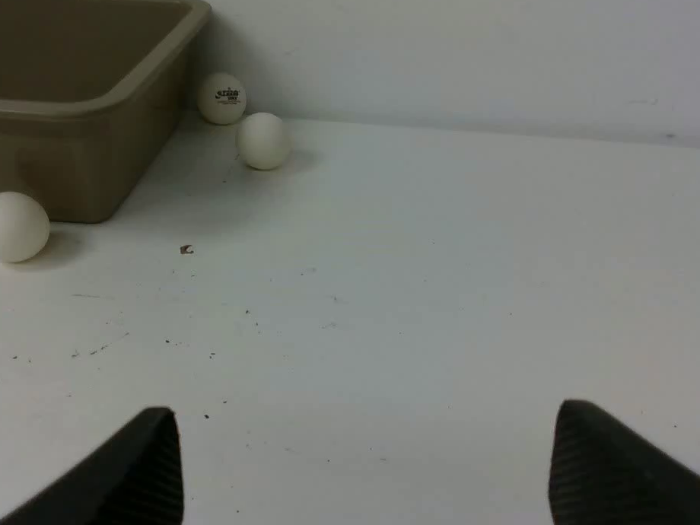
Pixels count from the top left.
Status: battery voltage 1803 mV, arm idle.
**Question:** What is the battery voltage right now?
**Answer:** The battery voltage is 1803 mV.

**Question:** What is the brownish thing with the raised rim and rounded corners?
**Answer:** It looks like an open bin or tub.

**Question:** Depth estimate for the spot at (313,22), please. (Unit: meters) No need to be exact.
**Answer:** 0.56 meters

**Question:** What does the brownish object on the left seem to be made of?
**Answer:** It seems to be made of plastic.

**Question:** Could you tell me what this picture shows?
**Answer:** A scuffed white surface with three white balls near a brownish open bin, and two dark gripper fingers at the bottom edge.

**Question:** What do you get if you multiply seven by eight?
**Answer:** Fifty-six.

